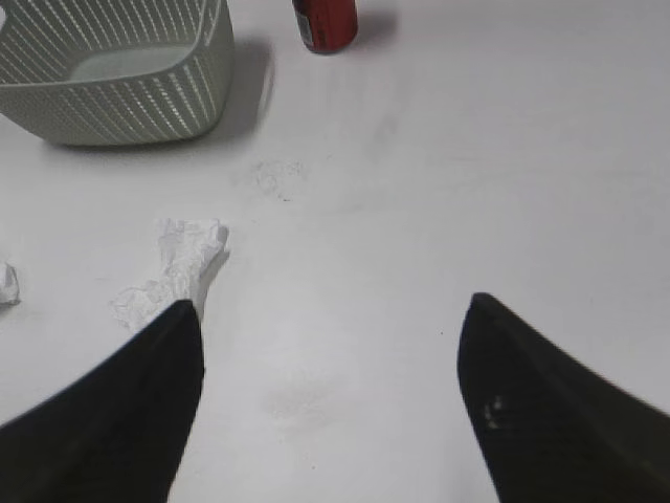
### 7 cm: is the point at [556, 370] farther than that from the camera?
Yep.

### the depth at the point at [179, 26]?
About 49.7 cm.

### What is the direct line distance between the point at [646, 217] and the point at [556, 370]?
About 31.6 cm.

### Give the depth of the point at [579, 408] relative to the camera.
About 7.6 cm.

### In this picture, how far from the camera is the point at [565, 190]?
About 37.0 cm.

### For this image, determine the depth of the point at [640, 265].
About 33.4 cm.

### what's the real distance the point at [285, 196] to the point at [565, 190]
About 20.8 cm.

